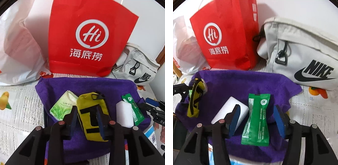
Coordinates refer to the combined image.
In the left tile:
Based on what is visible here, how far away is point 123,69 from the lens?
29.6cm

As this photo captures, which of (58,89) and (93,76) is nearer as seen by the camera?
(58,89)

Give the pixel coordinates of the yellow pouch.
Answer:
(92, 118)

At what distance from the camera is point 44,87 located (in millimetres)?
179

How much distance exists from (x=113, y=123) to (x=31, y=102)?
206 millimetres

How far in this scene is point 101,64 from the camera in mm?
250

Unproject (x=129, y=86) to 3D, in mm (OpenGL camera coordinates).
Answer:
(197, -13, -284)

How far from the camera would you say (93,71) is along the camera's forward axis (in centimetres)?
27.2

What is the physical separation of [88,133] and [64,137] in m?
0.096

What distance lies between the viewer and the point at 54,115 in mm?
151

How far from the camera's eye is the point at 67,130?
68 mm

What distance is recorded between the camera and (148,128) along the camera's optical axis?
146 mm

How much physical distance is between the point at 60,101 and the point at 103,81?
0.152 m

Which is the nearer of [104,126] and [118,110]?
[104,126]

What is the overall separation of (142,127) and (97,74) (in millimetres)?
255

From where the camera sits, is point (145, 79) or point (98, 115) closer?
point (98, 115)

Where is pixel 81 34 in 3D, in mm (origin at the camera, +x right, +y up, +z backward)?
(-3, 122, -170)

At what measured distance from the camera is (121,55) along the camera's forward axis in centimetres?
27.7
